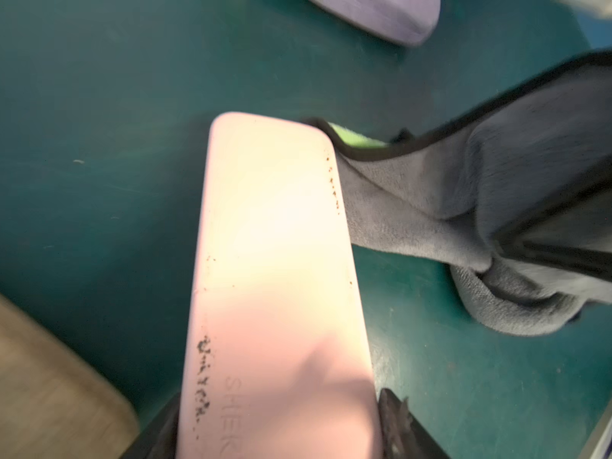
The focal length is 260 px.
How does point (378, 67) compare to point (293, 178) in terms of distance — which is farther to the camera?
point (378, 67)

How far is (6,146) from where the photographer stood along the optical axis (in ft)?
0.399

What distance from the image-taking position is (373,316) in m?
0.185

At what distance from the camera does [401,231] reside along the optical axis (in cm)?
19.3

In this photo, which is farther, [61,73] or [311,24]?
[311,24]

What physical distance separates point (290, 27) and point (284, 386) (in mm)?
225

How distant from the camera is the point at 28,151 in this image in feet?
0.410

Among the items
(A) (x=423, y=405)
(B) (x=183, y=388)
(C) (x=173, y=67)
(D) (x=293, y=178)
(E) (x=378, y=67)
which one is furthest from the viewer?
(E) (x=378, y=67)

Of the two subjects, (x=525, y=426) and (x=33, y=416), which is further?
(x=525, y=426)

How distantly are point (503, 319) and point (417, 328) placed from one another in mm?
70

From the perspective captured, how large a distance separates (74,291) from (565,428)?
1.283 feet

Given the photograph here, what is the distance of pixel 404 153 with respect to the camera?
186mm

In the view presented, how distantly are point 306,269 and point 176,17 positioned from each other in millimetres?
182

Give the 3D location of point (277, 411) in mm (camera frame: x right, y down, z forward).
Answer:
(-9, 56, 83)

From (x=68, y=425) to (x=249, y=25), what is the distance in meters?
0.240

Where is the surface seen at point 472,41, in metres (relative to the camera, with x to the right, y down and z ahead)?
(0.168, -0.179, 0.278)

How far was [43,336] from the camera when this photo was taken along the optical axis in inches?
4.34

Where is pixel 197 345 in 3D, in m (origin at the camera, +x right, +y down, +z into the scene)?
(-0.037, 0.037, 0.083)

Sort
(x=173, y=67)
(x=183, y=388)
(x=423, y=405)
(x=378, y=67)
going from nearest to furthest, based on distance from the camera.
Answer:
(x=183, y=388) → (x=173, y=67) → (x=423, y=405) → (x=378, y=67)

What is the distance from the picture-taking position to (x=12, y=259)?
0.116 m

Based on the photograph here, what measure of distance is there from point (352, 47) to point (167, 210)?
0.625ft

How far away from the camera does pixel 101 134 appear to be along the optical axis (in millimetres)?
139

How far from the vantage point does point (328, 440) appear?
8.4 centimetres
